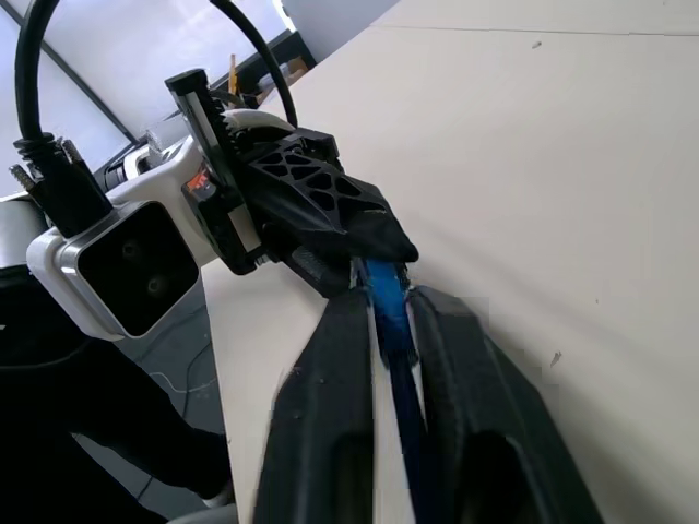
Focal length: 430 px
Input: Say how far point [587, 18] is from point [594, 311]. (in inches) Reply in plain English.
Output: My estimate is 11.1 in.
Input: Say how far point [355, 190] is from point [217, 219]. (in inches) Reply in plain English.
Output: Somewhere around 2.3 in.
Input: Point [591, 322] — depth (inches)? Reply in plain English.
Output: It's about 7.1 in away.
